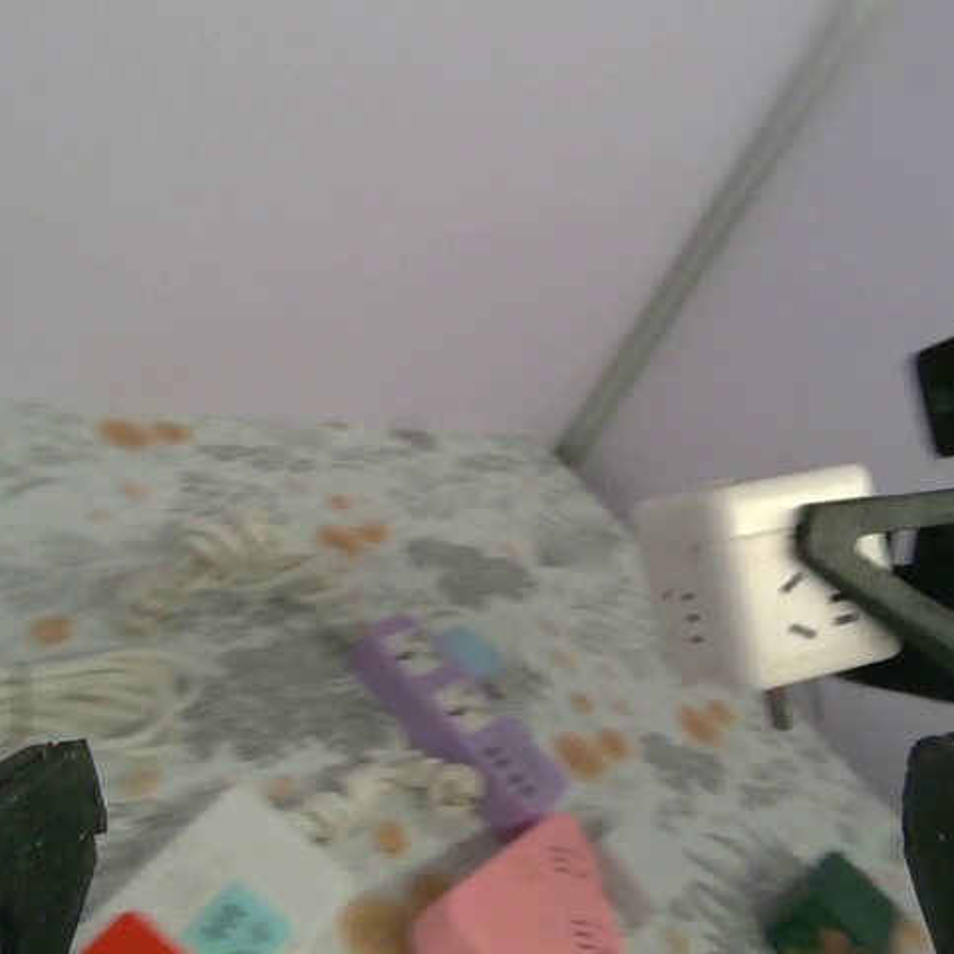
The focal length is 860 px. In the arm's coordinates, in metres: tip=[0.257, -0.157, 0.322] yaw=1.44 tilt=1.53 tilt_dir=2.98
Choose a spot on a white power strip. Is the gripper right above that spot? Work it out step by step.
White power strip: at (758, 627)
Where the gripper would land: below the image
Gap right in the image ≈ 0.098 m
Gap up in the image ≈ 0.121 m
Image right, in the arm's axes = (cos(yaw), sin(yaw)) = (cos(1.44), sin(1.44)) = (0.130, 0.991)
Image up, in the arm's axes = (-sin(yaw), cos(yaw)) = (-0.991, 0.130)
Move = gap right × image right + gap up × image up = 0.098 × (0.130, 0.991) + 0.121 × (-0.991, 0.130) = (-0.107, 0.113) m
Target = tip + move = (0.257, -0.157) + (-0.107, 0.113) = (0.150, -0.044) m
Distance to move = √((-0.107)² + 0.113²) = 0.156 m
Lined up (within 0.02 m)? 0.156 ≥ 0.02, so no
